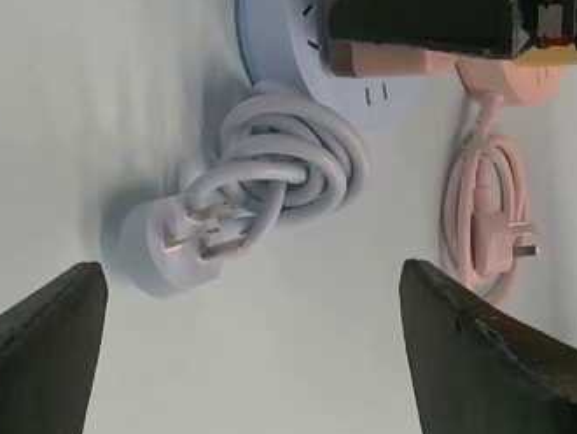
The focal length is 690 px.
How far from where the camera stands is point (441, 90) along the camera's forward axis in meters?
0.393

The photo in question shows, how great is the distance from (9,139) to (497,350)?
0.170m

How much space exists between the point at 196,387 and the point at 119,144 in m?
0.103

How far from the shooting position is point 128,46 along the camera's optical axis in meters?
0.240

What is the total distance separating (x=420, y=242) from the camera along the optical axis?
387 mm

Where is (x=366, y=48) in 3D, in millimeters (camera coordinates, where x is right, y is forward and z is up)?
(30, 267, 66)

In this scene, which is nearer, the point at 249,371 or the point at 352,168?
the point at 352,168

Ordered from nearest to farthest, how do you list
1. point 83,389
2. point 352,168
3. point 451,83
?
point 83,389 → point 352,168 → point 451,83

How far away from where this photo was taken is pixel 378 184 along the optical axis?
35.5 centimetres

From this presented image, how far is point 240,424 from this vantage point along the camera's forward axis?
0.295 metres

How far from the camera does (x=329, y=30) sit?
26.0 centimetres

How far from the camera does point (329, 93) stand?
0.280m

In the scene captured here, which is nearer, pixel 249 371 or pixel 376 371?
pixel 249 371

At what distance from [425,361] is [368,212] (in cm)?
22.1

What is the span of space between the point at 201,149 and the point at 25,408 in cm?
17.7

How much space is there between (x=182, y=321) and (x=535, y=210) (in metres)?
0.318

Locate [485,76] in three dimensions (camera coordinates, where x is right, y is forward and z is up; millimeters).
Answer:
(114, 399, 82)

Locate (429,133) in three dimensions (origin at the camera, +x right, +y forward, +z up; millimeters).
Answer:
(79, 387, 47)

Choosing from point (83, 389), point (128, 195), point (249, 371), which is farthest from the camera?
point (249, 371)

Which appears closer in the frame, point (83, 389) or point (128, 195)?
point (83, 389)

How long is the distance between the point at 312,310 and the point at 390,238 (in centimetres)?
6.9

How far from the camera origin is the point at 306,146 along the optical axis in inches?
9.89

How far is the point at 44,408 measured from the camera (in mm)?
108
